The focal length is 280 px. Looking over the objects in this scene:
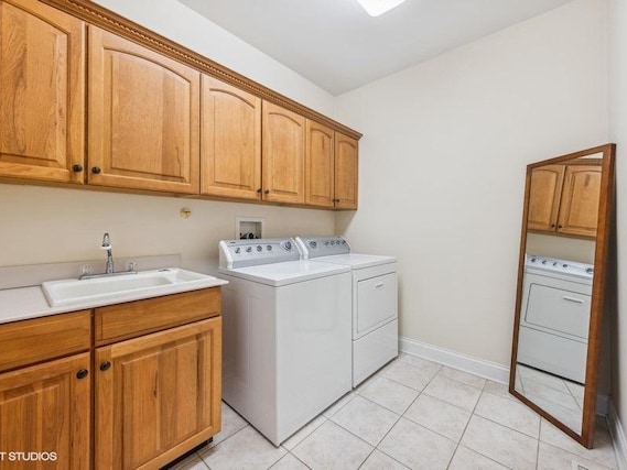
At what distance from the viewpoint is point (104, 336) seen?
1.10 m

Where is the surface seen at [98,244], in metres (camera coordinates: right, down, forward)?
(-1.19, 0.05, 1.57)

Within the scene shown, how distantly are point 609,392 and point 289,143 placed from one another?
2.62 m

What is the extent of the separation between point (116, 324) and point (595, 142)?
9.10ft

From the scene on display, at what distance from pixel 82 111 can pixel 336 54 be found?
75.4 inches

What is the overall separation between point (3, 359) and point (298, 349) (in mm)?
1157

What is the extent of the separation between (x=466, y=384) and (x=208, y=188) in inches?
89.4

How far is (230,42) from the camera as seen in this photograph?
2.15 m

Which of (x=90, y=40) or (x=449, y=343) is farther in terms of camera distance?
(x=449, y=343)

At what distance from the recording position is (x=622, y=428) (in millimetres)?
1393

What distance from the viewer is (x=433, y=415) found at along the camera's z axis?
1.73 meters

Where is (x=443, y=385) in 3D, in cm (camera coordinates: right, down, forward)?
(95, 110, 205)

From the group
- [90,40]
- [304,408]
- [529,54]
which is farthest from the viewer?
[529,54]

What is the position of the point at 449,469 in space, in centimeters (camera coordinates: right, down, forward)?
(65, 112, 134)

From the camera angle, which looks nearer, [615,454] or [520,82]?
[615,454]

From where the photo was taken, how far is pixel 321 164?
2.46 m

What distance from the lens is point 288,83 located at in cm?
259

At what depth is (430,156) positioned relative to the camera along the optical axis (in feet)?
7.88

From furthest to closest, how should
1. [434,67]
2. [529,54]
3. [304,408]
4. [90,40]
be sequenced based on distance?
[434,67] → [529,54] → [304,408] → [90,40]

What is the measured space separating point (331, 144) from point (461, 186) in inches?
45.5

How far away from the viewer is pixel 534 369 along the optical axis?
1.84 m

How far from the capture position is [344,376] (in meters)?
1.91

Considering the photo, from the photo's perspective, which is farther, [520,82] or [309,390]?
[520,82]
